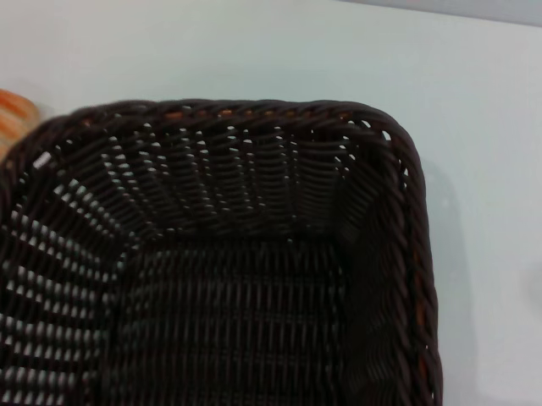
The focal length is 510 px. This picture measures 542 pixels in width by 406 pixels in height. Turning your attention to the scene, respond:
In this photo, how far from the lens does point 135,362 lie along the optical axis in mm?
285

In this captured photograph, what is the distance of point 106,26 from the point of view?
0.443 metres

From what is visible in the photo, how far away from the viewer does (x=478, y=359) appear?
26.7cm

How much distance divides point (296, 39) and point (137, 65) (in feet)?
0.424

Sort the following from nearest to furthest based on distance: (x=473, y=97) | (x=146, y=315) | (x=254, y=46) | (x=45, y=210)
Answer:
(x=45, y=210) < (x=146, y=315) < (x=473, y=97) < (x=254, y=46)

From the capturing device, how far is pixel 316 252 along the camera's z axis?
306 millimetres

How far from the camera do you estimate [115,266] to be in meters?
0.313

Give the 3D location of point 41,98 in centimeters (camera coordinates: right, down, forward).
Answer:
(-18.9, -8.5, 41.7)

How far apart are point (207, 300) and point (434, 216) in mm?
143

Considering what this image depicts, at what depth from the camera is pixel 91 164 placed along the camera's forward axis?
26.4cm

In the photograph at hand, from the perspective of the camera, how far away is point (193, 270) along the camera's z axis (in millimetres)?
308

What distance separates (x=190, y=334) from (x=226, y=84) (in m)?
0.190

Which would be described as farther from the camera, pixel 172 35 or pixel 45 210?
pixel 172 35

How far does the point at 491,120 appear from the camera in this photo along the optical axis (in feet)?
1.074

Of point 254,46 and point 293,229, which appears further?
point 254,46

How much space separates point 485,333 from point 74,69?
36.3cm

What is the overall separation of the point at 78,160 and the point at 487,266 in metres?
0.226

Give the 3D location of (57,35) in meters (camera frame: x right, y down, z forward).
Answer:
(-0.191, -0.146, 0.450)

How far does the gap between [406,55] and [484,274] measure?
16.6 centimetres

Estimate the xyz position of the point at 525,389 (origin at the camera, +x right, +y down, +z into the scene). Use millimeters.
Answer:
(123, 92, 256)

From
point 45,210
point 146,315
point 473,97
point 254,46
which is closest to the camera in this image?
point 45,210

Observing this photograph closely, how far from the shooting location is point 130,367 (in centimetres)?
28.5

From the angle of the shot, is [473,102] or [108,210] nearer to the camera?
[108,210]
